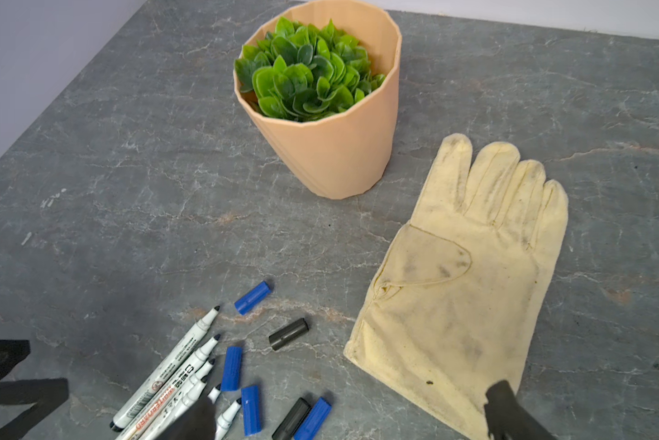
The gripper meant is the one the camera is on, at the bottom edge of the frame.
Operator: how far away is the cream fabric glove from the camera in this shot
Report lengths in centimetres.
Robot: About 26.5 centimetres from the camera.
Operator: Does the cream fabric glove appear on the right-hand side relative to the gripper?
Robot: yep
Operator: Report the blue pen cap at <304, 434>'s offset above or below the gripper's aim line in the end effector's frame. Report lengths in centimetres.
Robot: That's 14.4 centimetres down, gripper frame.
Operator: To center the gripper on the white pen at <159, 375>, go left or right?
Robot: Easy: left.
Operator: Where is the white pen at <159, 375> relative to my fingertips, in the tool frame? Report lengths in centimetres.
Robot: The gripper should go 17.4 centimetres left, 14.0 centimetres down and 13.5 centimetres forward.
